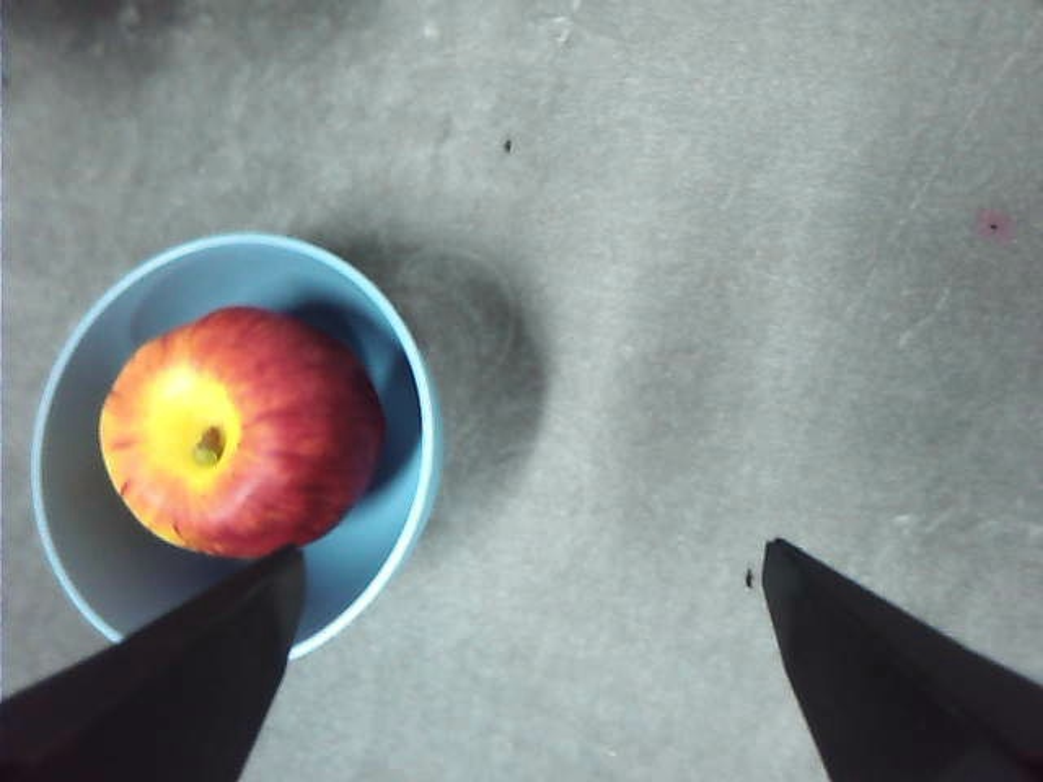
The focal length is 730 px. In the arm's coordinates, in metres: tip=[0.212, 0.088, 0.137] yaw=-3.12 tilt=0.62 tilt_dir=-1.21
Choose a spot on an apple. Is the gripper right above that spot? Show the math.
Apple: at (240, 427)
Going straight down, the gripper lands at: (619, 556)
Offset right in the image ≈ -0.089 m
Offset up in the image ≈ 0.033 m
Image right, in the arm's axes = (cos(yaw), sin(yaw)) = (cos(-3.12), sin(-3.12)) = (-1.000, -0.022)
Image up, in the arm's axes = (-sin(yaw), cos(yaw)) = (0.022, -1.000)
Move = offset right × image right + offset up × image up = -0.089 × (-1.000, -0.022) + 0.033 × (0.022, -1.000) = (0.090, -0.031) m
Goal = tip + move = (0.212, 0.088) + (0.090, -0.031) = (0.302, 0.057) m
Length of the move = √(0.090² + (-0.031)²) = 0.095 m
Lined up (within 0.02 m)? 0.095 ≥ 0.02, so no
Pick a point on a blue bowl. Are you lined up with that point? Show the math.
Blue bowl: at (118, 571)
Going straight down, the gripper lands at: (619, 556)
Offset right in the image ≈ -0.137 m
Offset up in the image ≈ -0.005 m
Image right, in the arm's axes = (cos(yaw), sin(yaw)) = (cos(-3.12), sin(-3.12)) = (-1.000, -0.022)
Image up, in the arm's axes = (-sin(yaw), cos(yaw)) = (0.022, -1.000)
Move = offset right × image right + offset up × image up = -0.137 × (-1.000, -0.022) + (-0.005) × (0.022, -1.000) = (0.137, 0.008) m
Goal = tip + move = (0.212, 0.088) + (0.137, 0.008) = (0.349, 0.096) m
Length of the move = √(0.137² + 0.008²) = 0.137 m
Lined up (within 0.02 m)? 0.137 ≥ 0.02, so no
